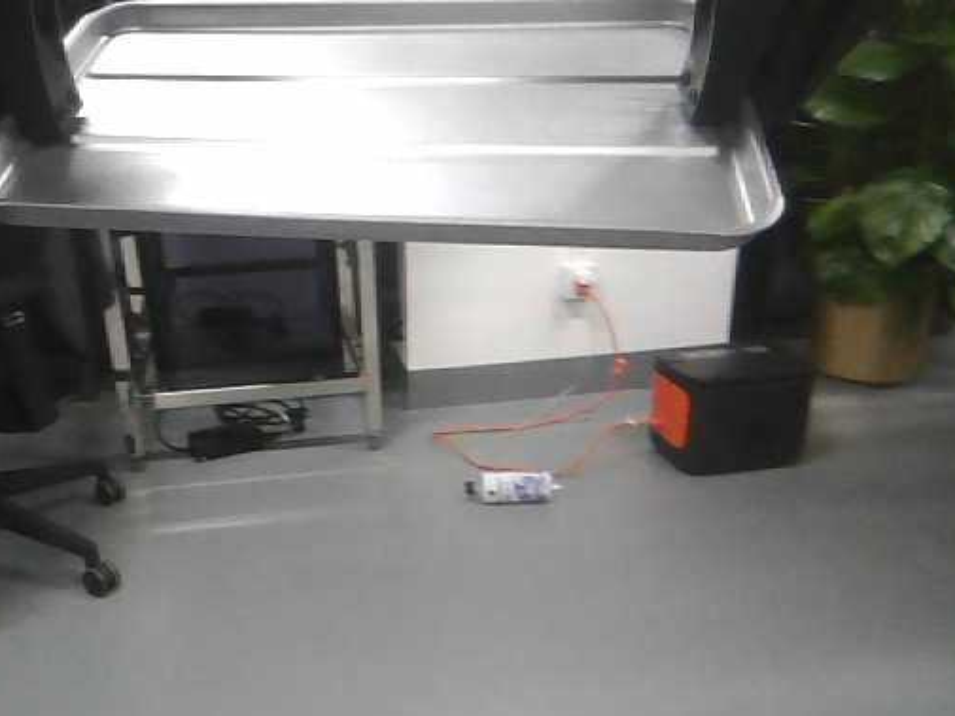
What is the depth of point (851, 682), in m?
1.440
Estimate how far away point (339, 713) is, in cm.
143.2
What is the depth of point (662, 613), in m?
1.619
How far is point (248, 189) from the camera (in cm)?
28.5
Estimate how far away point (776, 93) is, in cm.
29.3
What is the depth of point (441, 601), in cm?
169.4
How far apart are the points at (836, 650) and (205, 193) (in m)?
1.515
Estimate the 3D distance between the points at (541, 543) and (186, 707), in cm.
79.0
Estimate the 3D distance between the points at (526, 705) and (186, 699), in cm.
53.5
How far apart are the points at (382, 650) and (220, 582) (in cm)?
36.9
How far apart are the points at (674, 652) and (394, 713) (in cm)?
48.3
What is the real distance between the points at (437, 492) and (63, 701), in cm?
93.3
